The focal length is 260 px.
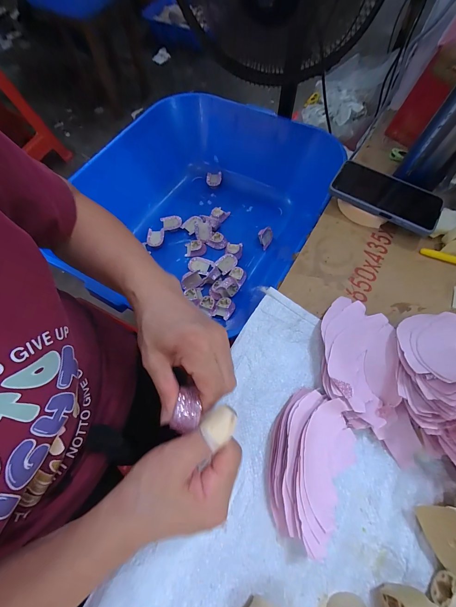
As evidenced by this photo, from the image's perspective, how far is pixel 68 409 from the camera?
215mm

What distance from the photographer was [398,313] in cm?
35.9

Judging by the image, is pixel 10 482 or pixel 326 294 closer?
pixel 10 482

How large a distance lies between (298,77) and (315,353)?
53.9cm

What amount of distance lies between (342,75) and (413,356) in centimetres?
125.6

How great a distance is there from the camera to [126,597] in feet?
0.81

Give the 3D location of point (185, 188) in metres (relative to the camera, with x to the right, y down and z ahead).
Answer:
(-0.129, -0.352, 0.792)

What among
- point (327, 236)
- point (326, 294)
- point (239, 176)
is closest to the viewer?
point (326, 294)

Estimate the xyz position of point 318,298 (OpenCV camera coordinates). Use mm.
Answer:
(128, -8, 368)

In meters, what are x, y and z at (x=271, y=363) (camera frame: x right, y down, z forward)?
(0.056, 0.078, 0.336)

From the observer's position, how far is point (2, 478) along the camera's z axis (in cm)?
17.4

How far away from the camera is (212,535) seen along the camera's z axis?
267 millimetres

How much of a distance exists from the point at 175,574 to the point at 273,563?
9.7 cm

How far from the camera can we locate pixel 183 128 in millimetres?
722

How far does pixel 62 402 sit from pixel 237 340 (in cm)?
20.4

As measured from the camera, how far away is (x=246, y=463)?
0.29 m

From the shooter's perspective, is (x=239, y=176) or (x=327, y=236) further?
(x=239, y=176)

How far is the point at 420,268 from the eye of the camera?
39.1 centimetres

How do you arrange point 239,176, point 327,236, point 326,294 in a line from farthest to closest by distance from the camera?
point 239,176, point 327,236, point 326,294

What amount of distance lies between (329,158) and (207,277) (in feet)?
1.61

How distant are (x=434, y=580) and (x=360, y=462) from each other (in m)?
0.10

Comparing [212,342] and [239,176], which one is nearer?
[212,342]

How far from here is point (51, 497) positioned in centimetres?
26.4
